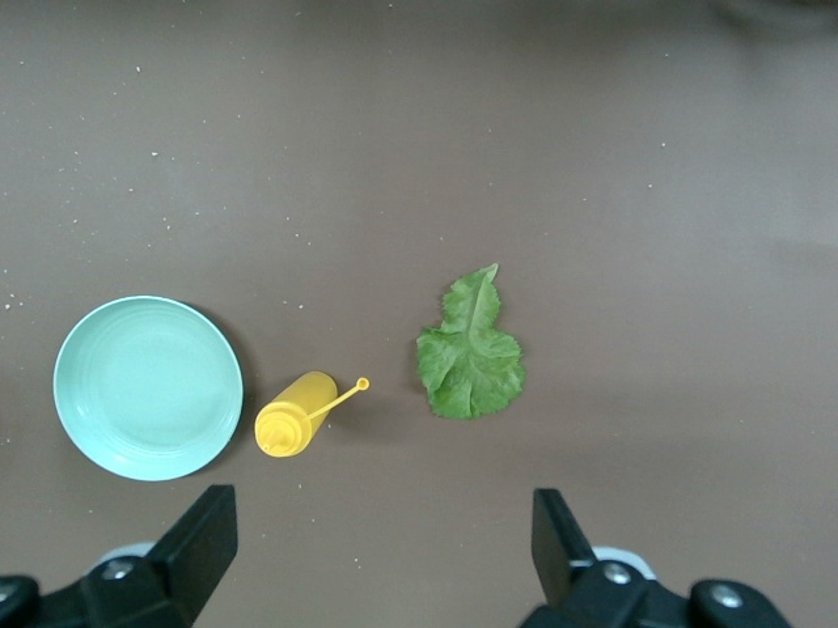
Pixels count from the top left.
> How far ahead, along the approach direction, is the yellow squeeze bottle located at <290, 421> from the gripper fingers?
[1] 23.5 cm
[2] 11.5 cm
1
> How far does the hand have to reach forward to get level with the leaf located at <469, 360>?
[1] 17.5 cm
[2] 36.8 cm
2
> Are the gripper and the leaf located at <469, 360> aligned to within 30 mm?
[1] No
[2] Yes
1
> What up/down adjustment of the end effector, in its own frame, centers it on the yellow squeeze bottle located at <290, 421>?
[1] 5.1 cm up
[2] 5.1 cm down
2
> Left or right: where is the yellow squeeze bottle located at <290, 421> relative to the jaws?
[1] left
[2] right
1
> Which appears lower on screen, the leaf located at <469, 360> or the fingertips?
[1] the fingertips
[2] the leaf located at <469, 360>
1
